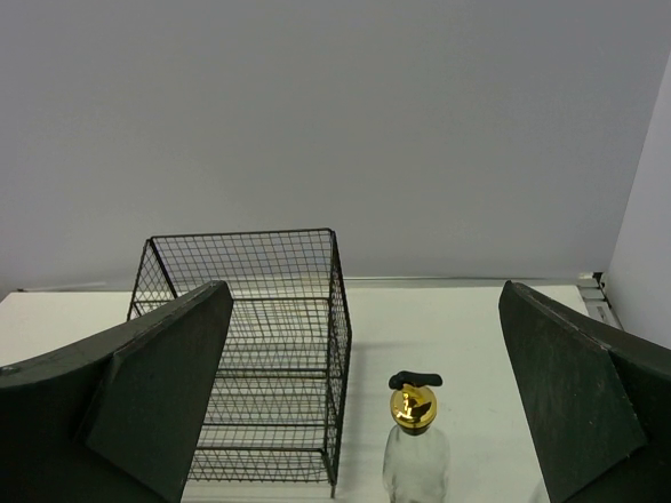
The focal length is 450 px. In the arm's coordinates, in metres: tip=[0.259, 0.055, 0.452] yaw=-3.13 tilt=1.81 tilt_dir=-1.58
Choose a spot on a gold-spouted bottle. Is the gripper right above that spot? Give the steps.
Gold-spouted bottle: pixel (414, 441)
Spot straight below the gripper: below the image
Offset right in the image ~ 0.015 m
Offset up in the image ~ 0.077 m
Image right, in the arm's axes = (cos(yaw), sin(yaw)) = (cos(-3.13), sin(-3.13)) = (-1.000, -0.012)
Image up, in the arm's axes = (-sin(yaw), cos(yaw)) = (0.012, -1.000)
Move = offset right * image right + offset up * image up = 0.015 * (-1.000, -0.012) + 0.077 * (0.012, -1.000) = (-0.014, -0.077) m
New position = tip + move = (0.259, 0.055) + (-0.014, -0.077) = (0.245, -0.022) m
Distance to move = sqrt((-0.014)**2 + (-0.077)**2) = 0.078 m
Lined up (within 0.02 m)? 0.078 >= 0.02, so no
